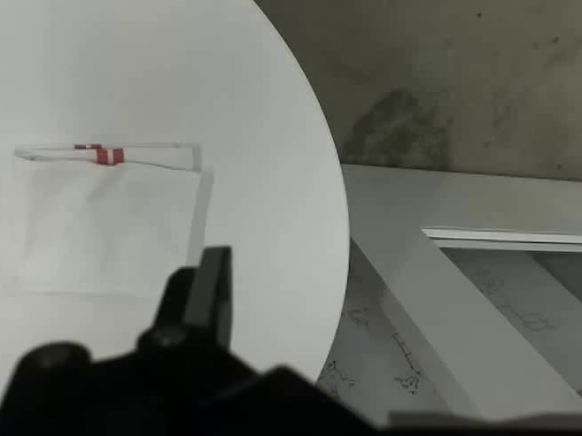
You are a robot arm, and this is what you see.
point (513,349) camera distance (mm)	935
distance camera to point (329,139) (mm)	676
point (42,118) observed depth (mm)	578
